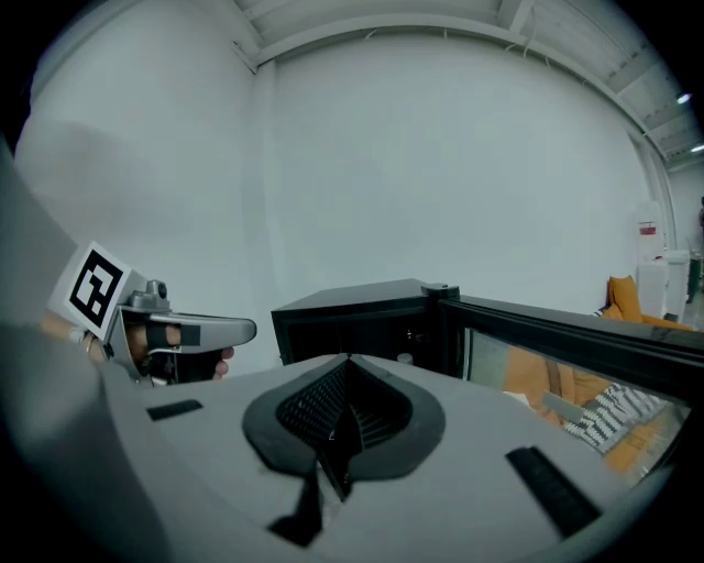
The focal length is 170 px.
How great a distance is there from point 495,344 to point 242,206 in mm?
972

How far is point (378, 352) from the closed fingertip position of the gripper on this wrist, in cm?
35.0

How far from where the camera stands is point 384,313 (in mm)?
309

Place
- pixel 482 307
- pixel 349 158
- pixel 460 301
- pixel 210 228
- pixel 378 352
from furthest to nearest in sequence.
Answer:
pixel 349 158
pixel 210 228
pixel 378 352
pixel 460 301
pixel 482 307

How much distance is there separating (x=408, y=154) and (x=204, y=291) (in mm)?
950

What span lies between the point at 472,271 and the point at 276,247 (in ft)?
2.709

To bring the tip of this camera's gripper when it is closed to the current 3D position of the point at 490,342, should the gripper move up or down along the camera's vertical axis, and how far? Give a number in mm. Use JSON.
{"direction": "down", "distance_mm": 41}

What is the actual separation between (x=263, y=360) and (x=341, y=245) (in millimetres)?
642

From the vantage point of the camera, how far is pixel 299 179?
670 millimetres

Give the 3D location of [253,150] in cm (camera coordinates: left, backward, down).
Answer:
(50.5, -65.3, -65.5)

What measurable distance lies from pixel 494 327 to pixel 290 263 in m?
0.714

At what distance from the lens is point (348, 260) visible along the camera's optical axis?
0.665 meters

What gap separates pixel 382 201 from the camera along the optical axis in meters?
0.621

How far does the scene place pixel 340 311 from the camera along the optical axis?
12.70 inches

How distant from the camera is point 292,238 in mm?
697

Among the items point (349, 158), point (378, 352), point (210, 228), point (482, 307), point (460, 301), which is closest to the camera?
point (482, 307)

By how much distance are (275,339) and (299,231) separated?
491mm

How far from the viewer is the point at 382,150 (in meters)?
0.600

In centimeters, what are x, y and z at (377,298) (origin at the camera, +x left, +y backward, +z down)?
(-5.3, -33.6, 4.3)

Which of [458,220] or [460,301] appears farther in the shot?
[458,220]

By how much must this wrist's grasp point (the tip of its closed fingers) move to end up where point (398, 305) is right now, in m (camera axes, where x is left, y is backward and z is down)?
(-0.095, -0.198, -0.001)

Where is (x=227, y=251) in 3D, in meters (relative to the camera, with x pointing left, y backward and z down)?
(0.514, -0.585, -0.108)

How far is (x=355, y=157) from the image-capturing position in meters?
0.622

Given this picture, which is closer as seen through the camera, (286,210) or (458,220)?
(458,220)

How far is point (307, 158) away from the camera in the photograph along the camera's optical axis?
656 mm

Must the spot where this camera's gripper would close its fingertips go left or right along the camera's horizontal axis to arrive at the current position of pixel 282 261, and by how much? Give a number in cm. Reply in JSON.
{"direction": "left", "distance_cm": 30.5}

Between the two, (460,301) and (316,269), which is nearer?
(460,301)
